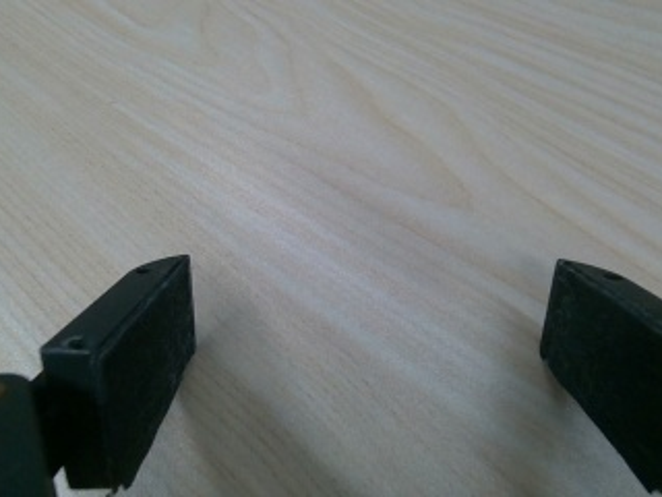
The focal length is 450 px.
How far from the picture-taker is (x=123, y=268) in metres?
0.112

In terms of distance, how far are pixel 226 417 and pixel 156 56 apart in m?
0.121

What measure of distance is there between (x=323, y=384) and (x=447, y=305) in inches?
1.38

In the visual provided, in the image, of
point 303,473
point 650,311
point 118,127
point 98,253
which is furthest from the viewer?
point 118,127

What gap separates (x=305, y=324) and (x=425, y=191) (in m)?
0.050

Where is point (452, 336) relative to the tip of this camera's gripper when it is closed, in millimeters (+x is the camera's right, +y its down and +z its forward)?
(21, 14, -8)

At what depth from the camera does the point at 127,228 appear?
11.7 centimetres

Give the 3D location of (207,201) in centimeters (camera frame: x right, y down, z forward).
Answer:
(-3.3, -1.3, 12.2)

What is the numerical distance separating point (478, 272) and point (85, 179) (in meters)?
0.110

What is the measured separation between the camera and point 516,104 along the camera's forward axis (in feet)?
0.466

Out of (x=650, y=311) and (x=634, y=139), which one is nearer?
(x=650, y=311)

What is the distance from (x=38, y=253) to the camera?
0.113 meters

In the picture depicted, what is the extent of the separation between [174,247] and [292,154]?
0.043 metres

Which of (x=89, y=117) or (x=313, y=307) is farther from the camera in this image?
(x=89, y=117)

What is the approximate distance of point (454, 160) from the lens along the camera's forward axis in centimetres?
13.0

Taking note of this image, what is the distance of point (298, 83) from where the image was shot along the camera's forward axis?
14.5 cm

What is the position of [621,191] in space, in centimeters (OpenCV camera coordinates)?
(8.1, -1.6, 12.6)

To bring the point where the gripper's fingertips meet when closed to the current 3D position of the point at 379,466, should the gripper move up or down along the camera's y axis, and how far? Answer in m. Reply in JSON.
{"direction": "down", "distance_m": 0.038}

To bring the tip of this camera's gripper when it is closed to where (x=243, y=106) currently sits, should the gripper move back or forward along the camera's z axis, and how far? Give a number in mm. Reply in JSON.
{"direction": "forward", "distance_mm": 27}

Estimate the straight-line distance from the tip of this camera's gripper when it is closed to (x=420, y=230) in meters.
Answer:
0.021

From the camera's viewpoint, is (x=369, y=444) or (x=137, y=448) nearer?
(x=137, y=448)

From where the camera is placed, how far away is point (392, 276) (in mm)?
112

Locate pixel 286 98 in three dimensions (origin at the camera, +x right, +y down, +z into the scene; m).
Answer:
(-0.014, -0.047, 0.142)

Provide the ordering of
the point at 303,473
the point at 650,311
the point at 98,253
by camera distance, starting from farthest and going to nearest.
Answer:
the point at 98,253 → the point at 303,473 → the point at 650,311

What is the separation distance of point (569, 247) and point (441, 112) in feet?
0.180

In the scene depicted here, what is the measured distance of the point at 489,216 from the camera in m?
0.121

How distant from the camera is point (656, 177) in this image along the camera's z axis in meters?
0.129
